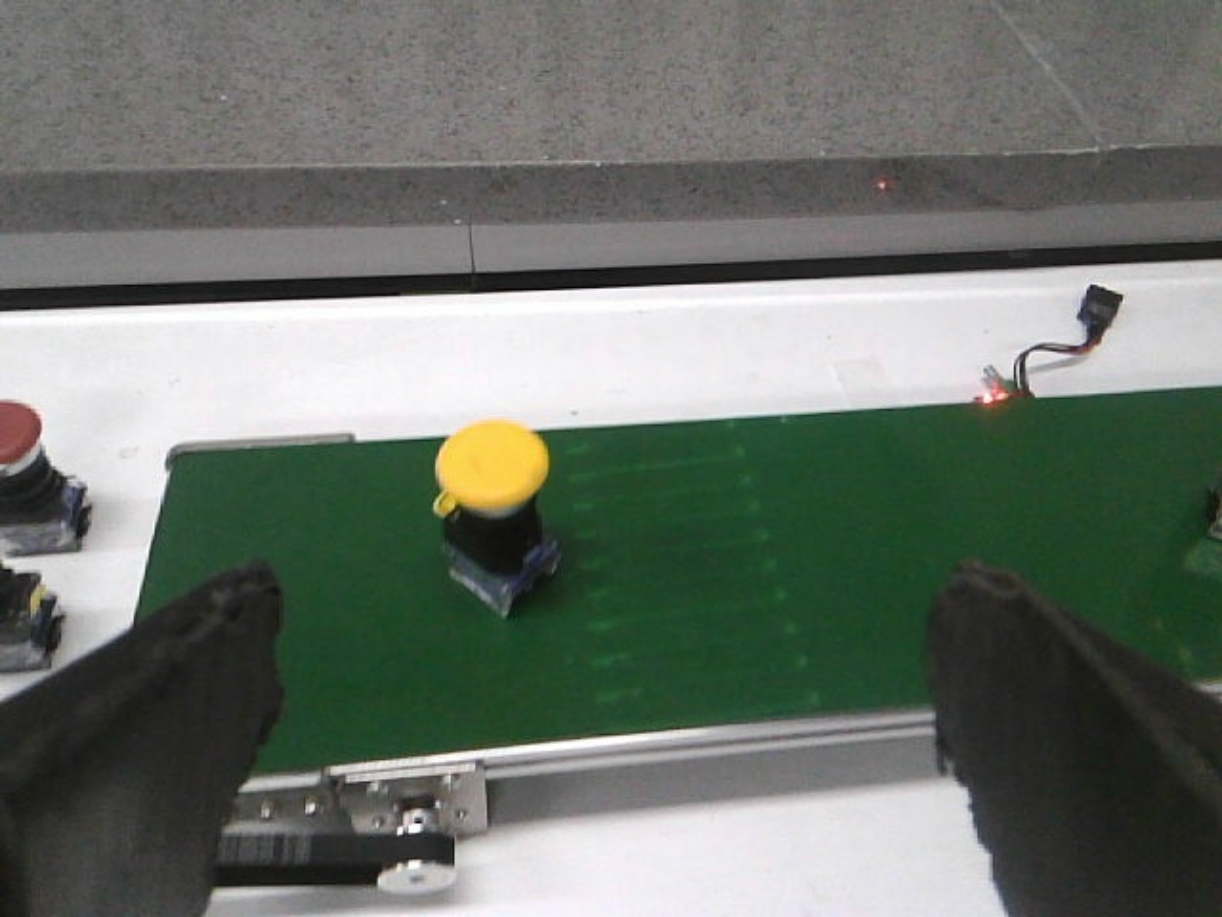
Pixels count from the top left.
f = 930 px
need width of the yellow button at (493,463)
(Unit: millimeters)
38mm.

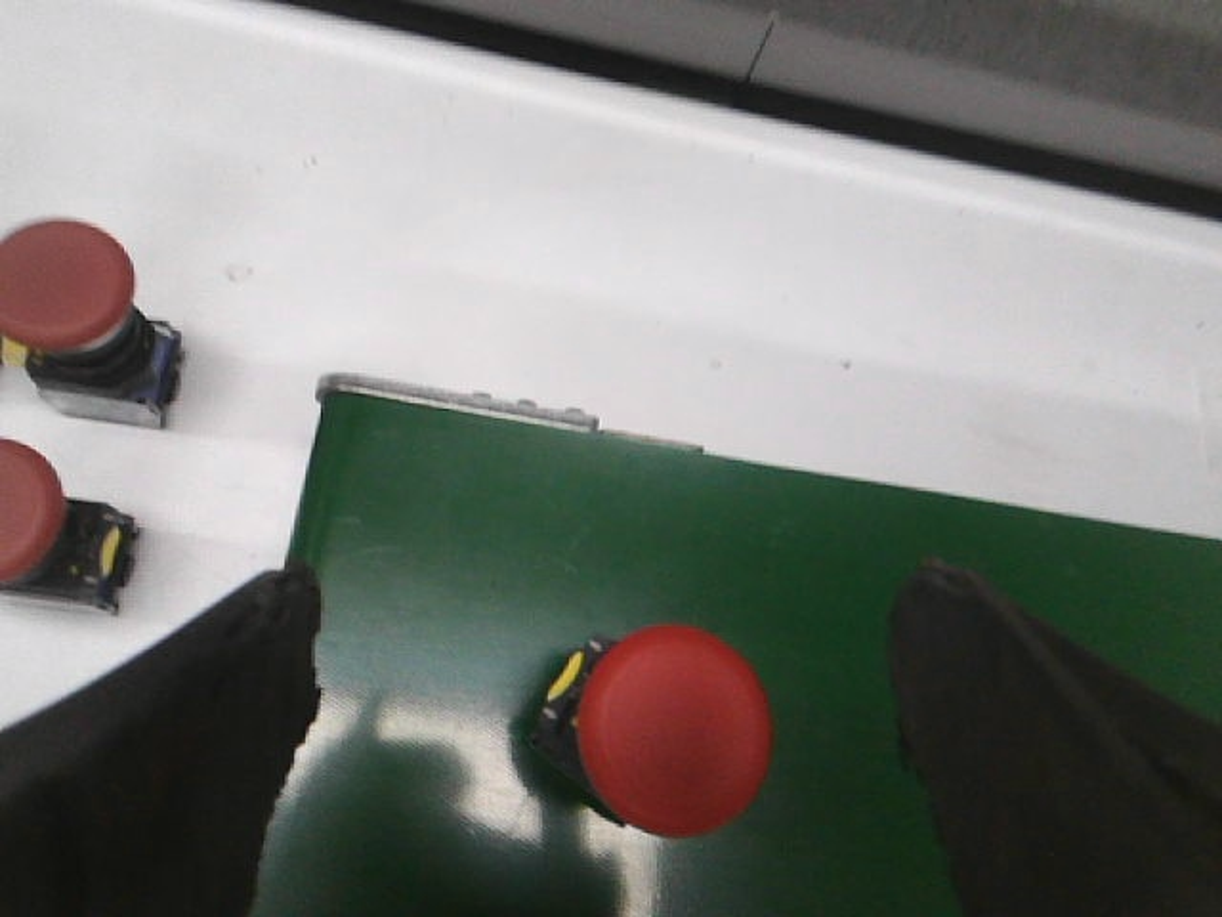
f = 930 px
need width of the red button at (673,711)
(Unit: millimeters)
36mm.

